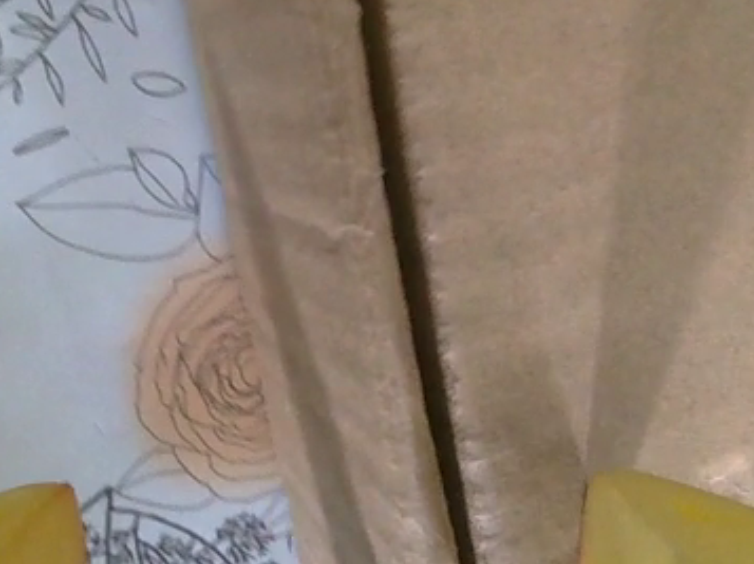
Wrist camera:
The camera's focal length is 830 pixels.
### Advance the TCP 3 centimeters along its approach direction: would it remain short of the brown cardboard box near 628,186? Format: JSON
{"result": false}

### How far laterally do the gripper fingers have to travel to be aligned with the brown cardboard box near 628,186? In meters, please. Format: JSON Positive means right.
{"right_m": 0.033}

